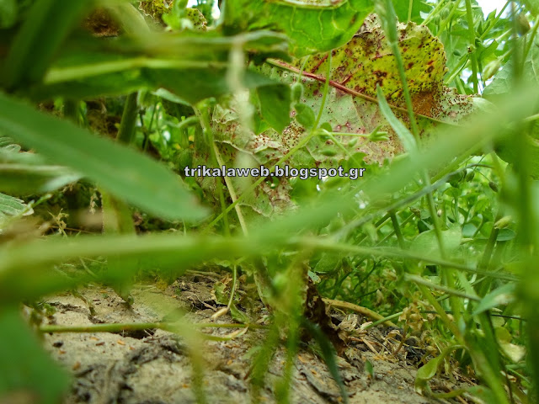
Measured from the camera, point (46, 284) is 3.9 inches away.
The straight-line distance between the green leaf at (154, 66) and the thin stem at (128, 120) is 2.4 inches.
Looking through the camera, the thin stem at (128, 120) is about 7.4 inches away.
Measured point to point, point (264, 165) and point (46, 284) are 5.5 inches apart.
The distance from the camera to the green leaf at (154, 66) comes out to 5.1 inches.
